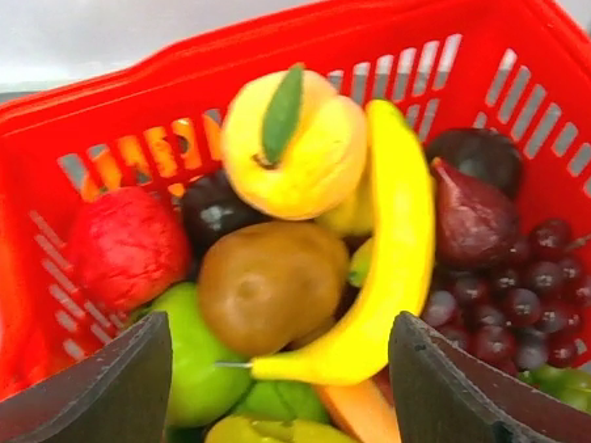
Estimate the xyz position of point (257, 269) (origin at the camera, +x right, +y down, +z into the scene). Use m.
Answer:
(-0.019, 0.024, 0.275)

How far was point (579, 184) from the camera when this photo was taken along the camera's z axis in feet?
1.06

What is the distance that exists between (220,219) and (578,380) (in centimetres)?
23.8

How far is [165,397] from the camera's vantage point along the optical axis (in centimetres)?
13.3

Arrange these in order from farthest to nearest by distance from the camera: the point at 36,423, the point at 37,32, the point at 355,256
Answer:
1. the point at 37,32
2. the point at 355,256
3. the point at 36,423

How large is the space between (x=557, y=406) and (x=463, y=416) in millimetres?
14

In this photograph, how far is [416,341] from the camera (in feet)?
0.39

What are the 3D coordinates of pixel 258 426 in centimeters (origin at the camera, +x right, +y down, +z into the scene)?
(-1.9, 10.3, 27.9)

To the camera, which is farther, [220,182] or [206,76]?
[220,182]

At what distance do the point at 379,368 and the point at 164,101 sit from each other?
0.18 meters

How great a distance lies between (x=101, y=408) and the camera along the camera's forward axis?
0.09 metres

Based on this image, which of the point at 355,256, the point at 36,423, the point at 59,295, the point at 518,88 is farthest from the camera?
the point at 518,88

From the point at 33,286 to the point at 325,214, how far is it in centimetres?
15.7

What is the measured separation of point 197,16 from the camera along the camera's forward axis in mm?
579

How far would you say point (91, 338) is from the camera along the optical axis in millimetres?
281

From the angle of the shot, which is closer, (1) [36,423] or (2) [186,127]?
(1) [36,423]

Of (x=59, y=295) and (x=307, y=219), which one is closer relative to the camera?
(x=59, y=295)

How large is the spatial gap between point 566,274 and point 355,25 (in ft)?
0.59

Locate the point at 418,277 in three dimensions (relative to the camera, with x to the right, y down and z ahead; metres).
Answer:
(0.061, 0.028, 0.281)

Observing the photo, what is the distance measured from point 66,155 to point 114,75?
2.19 inches

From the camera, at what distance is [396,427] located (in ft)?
0.95

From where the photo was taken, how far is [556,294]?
0.31 m

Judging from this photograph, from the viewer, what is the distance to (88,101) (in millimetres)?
283
